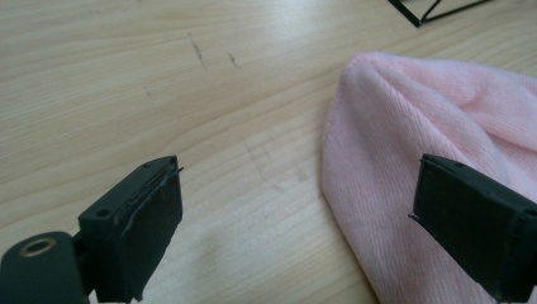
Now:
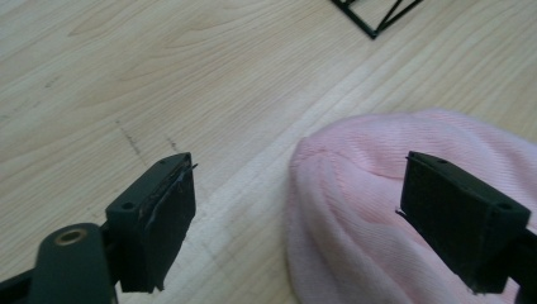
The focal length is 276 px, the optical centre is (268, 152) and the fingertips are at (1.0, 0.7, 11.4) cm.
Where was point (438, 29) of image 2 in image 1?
[476, 32]
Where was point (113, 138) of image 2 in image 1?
[182, 44]
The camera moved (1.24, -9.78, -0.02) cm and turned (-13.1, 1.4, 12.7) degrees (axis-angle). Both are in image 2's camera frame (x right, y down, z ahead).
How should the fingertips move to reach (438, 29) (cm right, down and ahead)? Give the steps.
In image 1: (476, 32)
Lens distortion: small
With the camera's turn undone = (476, 32) rotated by (13.1, -1.4, -12.7) degrees = (455, -101)
Parallax in y = -101 - 29 = -130 px
Pixels from centre = -101 - 152 = -253 px
Depth = (focal length * move down - pixels from centre * move ahead) / parallax = (276 * (-9.78) - (-253) * (-0.02)) / (-130) = (-2699.28 - 5.06) / (-130) = -2704.34 / (-130) = 20.8 cm
Right of the camera ~ 13.0 cm
Down from the camera ~ -9.3 cm
From the fingertips = (right, down, depth) - fingertips = (13.0, -9.3, 20.8) - (1.0, 0.7, 11.4) = (12.0, -10.0, 9.4) cm
If I closed now, would that point be between the fingertips? no
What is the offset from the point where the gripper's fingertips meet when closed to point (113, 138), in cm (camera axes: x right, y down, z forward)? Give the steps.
In image 1: (182, 44)
Lens distortion: small
With the camera's turn undone = (182, 44) rotated by (13.1, -1.4, -12.7) degrees = (132, -12)
Parallax in y = -12 - 138 = -150 px
Pixels from centre = -12 - 152 = -164 px
Depth = (focal length * move down - pixels from centre * move ahead) / parallax = (276 * (-9.78) - (-164) * (-0.02)) / (-150) = (-2699.28 - 3.28) / (-150) = -2702.56 / (-150) = 18.0 cm
Right of the camera = (x - centre x) * depth / focal length = (113 - 268) * 18.0 / 276 = -10.1 cm
Down from the camera = (y - centre y) * depth / focal length = (138 - 152) * 18.0 / 276 = -0.9 cm
From the fingertips = (right, down, depth) - fingertips = (-10.1, -0.9, 18.0) - (1.0, 0.7, 11.4) = (-11.1, -1.6, 6.6) cm
If I closed now, would that point be between the fingertips? no
